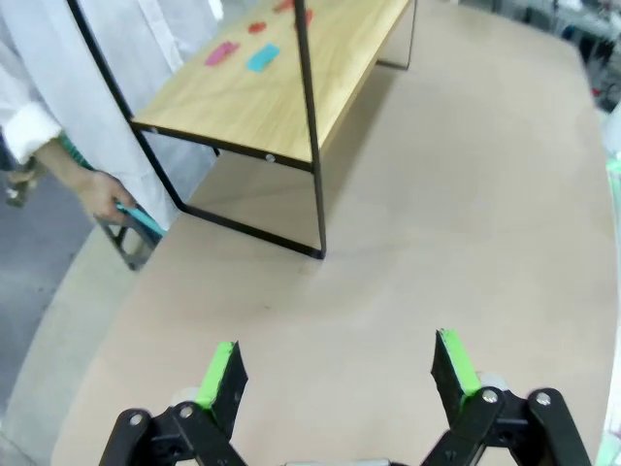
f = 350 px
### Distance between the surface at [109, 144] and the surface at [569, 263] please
approximately 69.8 centimetres

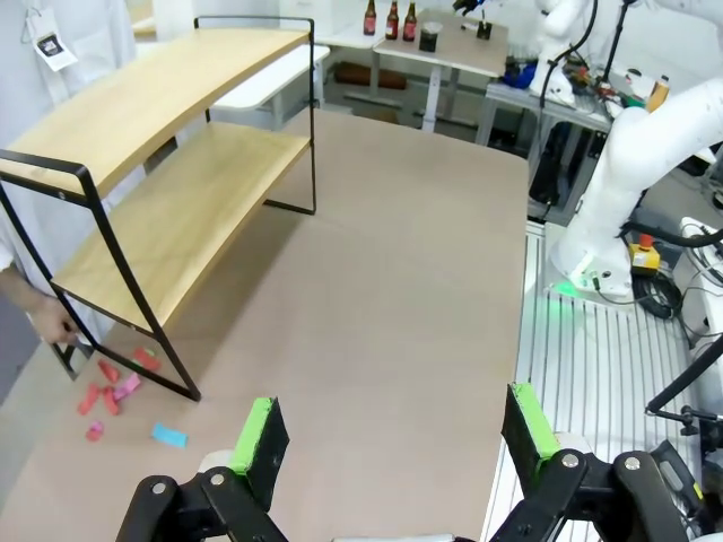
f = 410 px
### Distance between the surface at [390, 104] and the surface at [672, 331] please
approximately 272.6 centimetres

